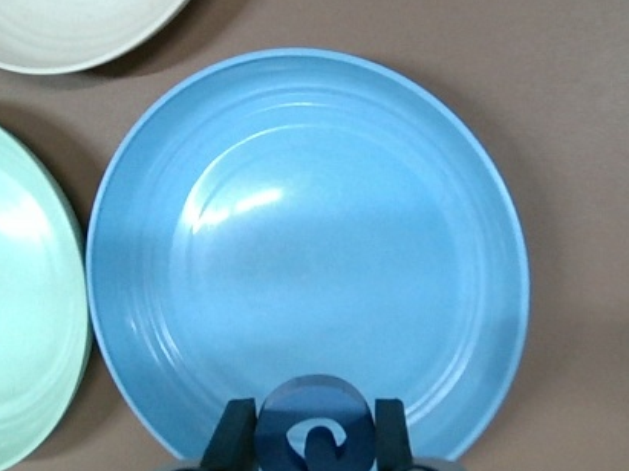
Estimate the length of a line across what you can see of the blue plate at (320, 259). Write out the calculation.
Physical size: about 19.3 cm
Edge pixels: (87, 252), (527, 255)
Apparent size = sqrt((527 - 87)^2 + (255 - 252)^2) = 440 px
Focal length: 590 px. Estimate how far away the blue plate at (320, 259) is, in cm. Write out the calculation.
Depth = focal length * physical size / apparent size = 590 * 19.3 / 440 = 25.9 cm
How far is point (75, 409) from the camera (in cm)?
31.3
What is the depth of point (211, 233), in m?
0.281
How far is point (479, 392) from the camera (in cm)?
23.9
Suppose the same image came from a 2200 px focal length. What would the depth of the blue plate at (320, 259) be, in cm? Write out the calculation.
Depth = focal length * physical size / apparent size = 2200 * 19.3 / 440 = 96.5 cm
